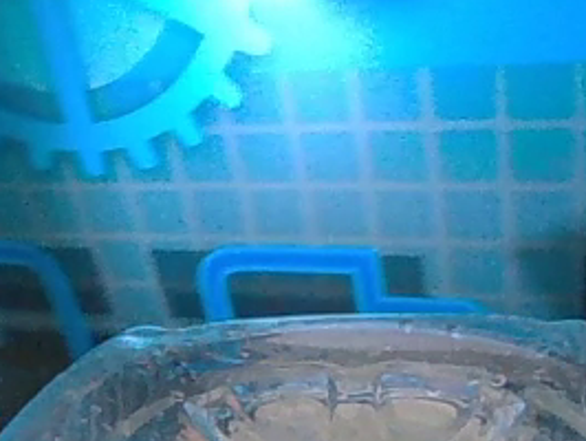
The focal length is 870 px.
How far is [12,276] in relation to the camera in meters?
0.60

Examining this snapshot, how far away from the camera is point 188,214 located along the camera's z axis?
52.1cm

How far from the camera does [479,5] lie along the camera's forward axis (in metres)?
0.40

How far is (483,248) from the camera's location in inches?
18.27

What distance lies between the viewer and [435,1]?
407 mm

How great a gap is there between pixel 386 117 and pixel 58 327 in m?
0.29

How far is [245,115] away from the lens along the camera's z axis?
1.553ft

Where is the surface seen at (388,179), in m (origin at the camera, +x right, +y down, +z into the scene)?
(0.052, -0.022, 0.463)

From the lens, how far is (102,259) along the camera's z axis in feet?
1.84

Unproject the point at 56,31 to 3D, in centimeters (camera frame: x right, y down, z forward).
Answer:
(-12.8, -10.2, 48.8)

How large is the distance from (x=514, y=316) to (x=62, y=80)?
0.29 meters

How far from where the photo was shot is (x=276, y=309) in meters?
0.54

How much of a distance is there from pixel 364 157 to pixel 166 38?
0.400 ft

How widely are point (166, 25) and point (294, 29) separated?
0.07 meters

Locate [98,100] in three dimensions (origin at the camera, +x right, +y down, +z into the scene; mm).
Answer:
(-109, -67, 501)

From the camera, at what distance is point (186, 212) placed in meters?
0.52

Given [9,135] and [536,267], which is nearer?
[536,267]

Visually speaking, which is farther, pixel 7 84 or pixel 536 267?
pixel 7 84

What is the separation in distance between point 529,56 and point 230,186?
18.5 centimetres

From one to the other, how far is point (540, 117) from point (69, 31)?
25.7 centimetres
